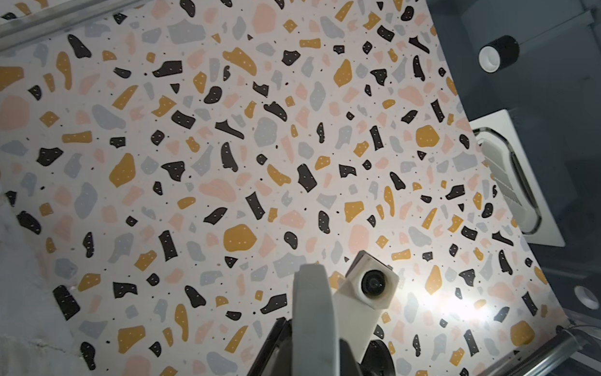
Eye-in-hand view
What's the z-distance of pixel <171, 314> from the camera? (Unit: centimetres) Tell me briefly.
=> The z-distance from the camera to pixel <171, 314> is 64.7cm.
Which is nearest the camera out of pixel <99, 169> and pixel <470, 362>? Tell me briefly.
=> Out of pixel <99, 169> and pixel <470, 362>, closest to the camera is pixel <99, 169>.
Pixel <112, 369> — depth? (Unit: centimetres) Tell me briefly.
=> The depth of pixel <112, 369> is 62.0cm.
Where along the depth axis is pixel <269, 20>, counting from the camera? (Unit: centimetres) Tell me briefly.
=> The range from the camera to pixel <269, 20> is 69.6cm.
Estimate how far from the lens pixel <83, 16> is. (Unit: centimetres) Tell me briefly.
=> From where the picture was taken, pixel <83, 16> is about 60.9cm away.
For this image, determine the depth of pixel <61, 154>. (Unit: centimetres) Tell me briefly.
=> The distance from the camera to pixel <61, 154> is 61.9cm.
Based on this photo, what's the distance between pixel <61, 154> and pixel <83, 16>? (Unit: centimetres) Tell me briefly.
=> A string stretched from pixel <61, 154> to pixel <83, 16> would measure 24.3cm.
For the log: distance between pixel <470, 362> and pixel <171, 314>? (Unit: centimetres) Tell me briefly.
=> The estimated distance from pixel <171, 314> to pixel <470, 362> is 67.1cm.
